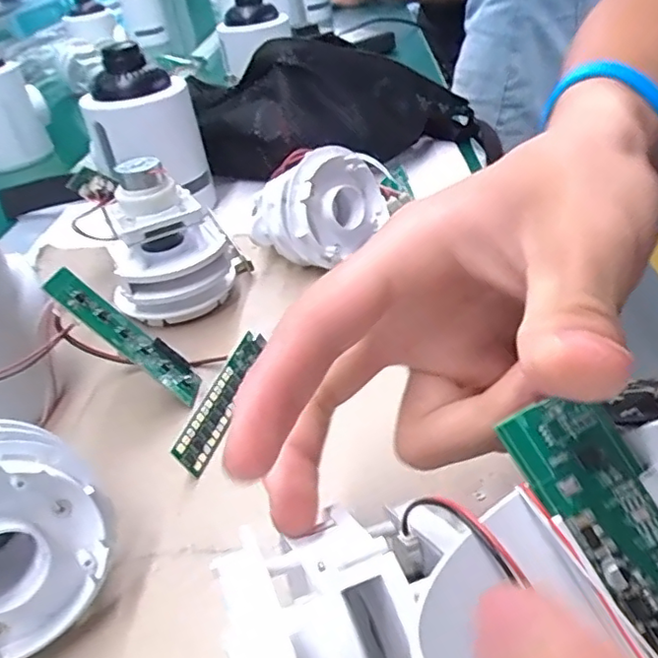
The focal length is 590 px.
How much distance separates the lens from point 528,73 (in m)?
0.79

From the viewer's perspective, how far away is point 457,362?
6.80 inches

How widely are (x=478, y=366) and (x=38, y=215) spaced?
42.8 cm

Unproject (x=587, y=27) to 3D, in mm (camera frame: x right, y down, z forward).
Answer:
(135, -157, 307)

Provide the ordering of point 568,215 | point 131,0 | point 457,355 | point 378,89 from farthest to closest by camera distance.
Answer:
point 131,0 > point 378,89 > point 457,355 > point 568,215

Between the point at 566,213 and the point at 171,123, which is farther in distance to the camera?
the point at 171,123

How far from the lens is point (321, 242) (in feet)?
1.15

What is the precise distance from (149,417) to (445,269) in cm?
17.7

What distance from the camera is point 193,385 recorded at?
28.5 centimetres

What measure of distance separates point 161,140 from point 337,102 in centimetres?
13.8

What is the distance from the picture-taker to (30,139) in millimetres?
603

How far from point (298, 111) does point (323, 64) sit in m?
0.06

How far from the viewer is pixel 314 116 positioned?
0.45 meters

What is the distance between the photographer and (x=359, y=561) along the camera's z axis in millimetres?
128

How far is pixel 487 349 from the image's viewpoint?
17.6 centimetres

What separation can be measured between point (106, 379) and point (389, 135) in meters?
0.32

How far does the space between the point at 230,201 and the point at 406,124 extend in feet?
0.54

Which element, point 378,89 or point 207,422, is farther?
point 378,89

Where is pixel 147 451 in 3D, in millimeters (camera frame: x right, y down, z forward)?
(-79, 53, 256)

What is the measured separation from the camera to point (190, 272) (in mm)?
314

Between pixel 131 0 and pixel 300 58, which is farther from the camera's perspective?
pixel 131 0

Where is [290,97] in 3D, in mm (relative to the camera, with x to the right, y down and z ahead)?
(-29, -172, 438)

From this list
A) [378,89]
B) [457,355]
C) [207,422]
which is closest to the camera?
[457,355]
